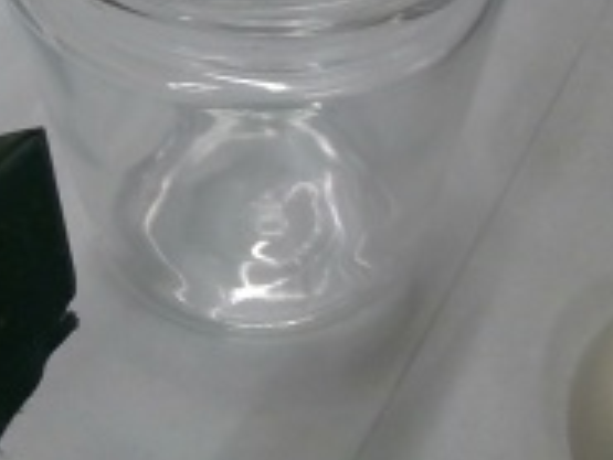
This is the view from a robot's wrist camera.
> What's the straight distance from the spot at column 472, row 342 over to the spot at column 415, row 190? In cm, please. Return JSON.
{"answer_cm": 4.8}
> In this picture, how far from the camera is the spot at column 303, row 408? In cm, please. Return JSON.
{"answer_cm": 16.7}
> the spot at column 415, row 190 vs the spot at column 8, row 445, which is further away
Return JSON.
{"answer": "spot at column 415, row 190"}
> depth of the spot at column 472, row 342
In cm, please. Return JSON.
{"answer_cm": 17.8}
